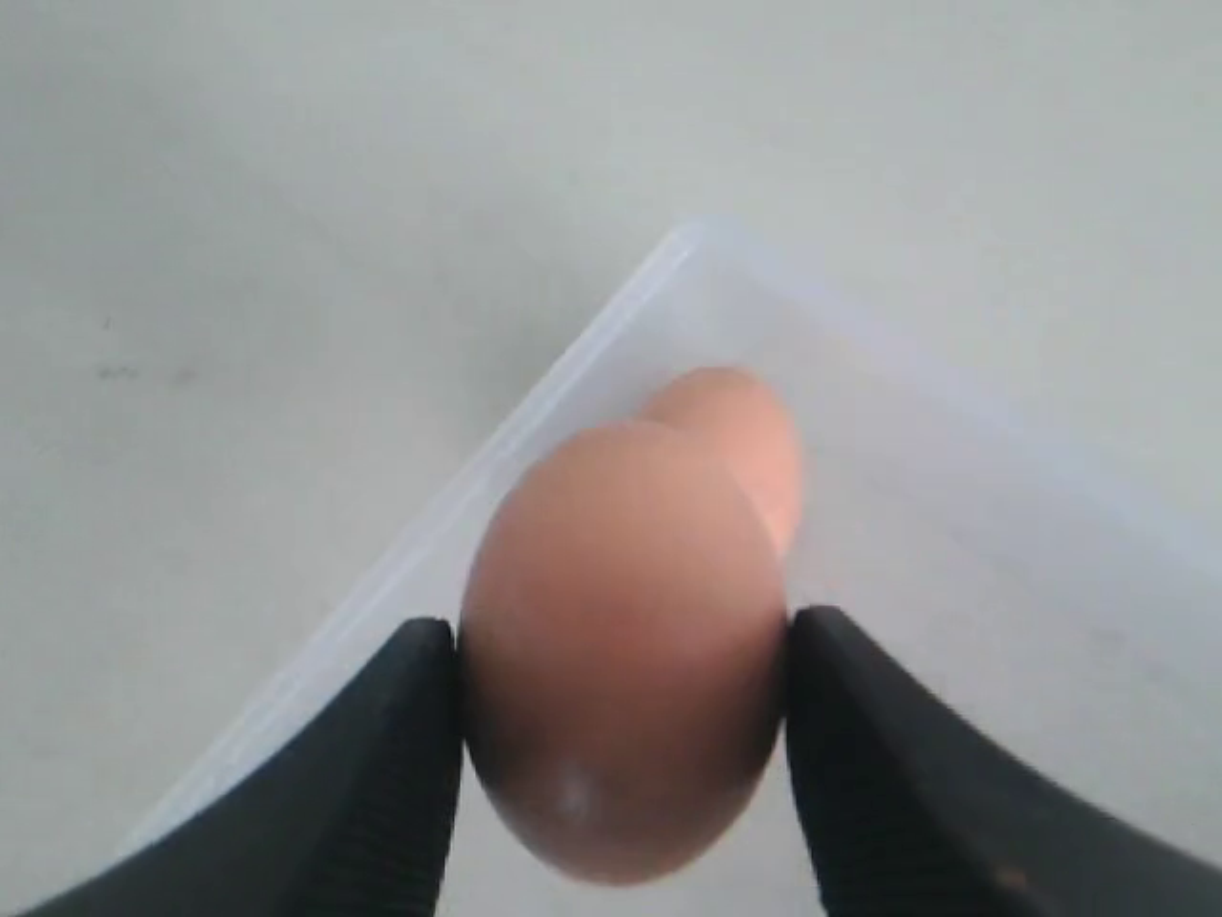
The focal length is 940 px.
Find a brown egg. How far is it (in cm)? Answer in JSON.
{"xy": [621, 639], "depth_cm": 10.4}
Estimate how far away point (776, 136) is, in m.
0.264
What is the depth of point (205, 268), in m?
0.298
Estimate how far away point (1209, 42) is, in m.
0.241
